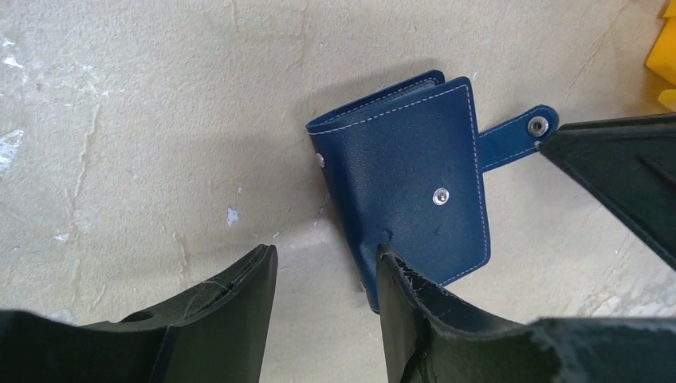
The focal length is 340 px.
**Question:** Should you shift left or right to be lined up with the card holder at pixel (406, 155)? Tell me briefly.
**Answer:** The answer is right.

**Question:** Along the gripper's forward direction, how far do the fingertips have left to the card holder at pixel (406, 155)? No need to be exact. Tell me briefly.
**Answer:** Close to 4cm.

